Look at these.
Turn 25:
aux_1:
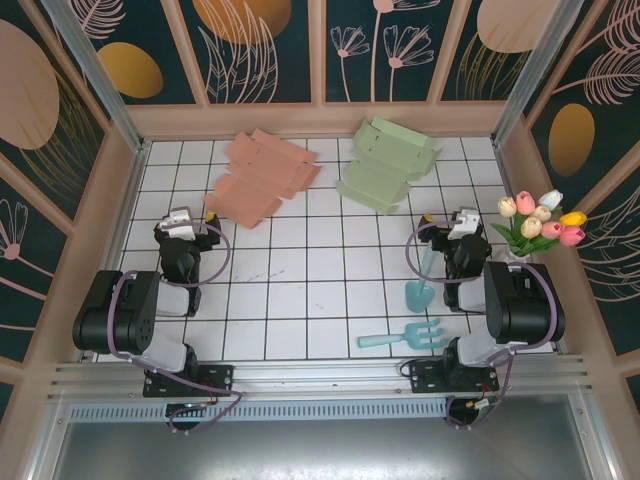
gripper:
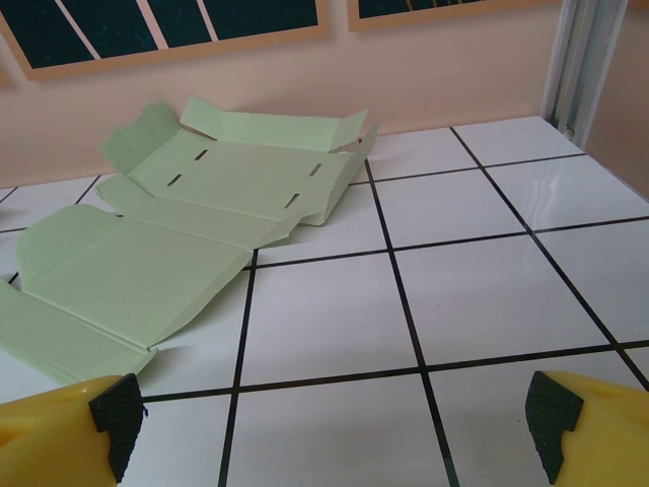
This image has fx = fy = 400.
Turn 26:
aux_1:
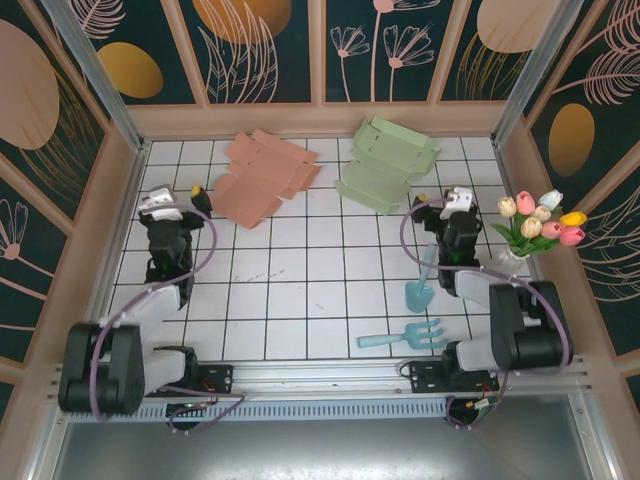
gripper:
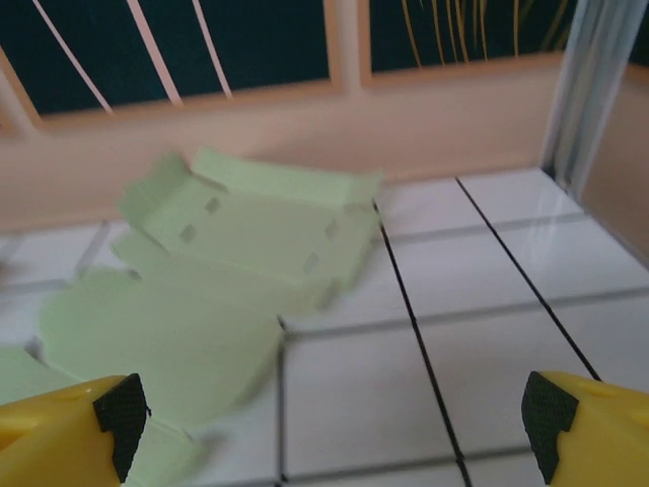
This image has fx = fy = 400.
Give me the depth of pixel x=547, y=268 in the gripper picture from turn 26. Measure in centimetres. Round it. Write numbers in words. Thirty-three centimetres
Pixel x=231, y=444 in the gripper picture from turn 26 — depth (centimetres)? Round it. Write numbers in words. Twenty-four centimetres
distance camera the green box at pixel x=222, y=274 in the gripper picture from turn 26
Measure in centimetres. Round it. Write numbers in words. Thirty-six centimetres
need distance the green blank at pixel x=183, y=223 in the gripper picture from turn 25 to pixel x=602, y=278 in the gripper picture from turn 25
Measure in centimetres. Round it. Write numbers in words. Thirty-two centimetres
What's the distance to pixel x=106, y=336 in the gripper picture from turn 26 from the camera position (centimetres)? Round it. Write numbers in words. Thirty-two centimetres
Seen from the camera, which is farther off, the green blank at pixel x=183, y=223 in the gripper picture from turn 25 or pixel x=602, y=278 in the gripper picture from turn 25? The green blank at pixel x=183, y=223 in the gripper picture from turn 25
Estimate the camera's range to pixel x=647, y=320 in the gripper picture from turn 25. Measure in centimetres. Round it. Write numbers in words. Twenty-one centimetres
